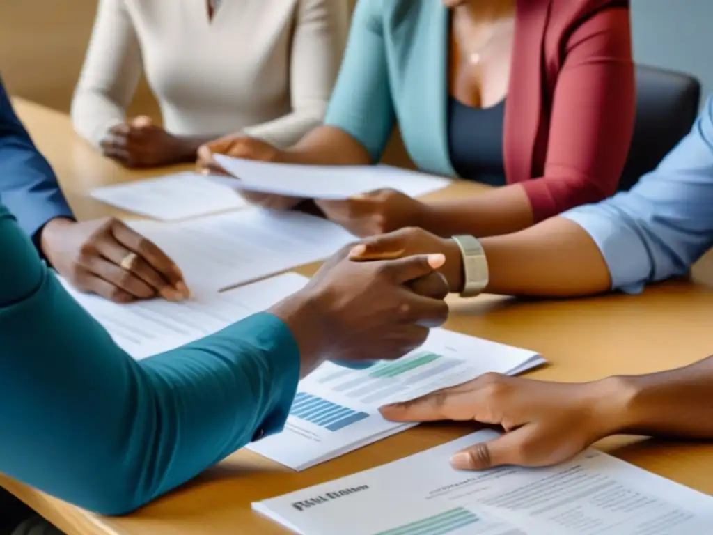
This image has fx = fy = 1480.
> Length of the paper with data table seen at (363, 391), in feet? Roughly is fine. Tell me briefly.
around 1 ft
> Quick one: is the wristwatch under 0.19 ft wide? Answer yes or no.
yes
> What's the camera's distance to the wristwatch, in feet? Roughly is fine. Tell me briefly.
That's 5 ft.
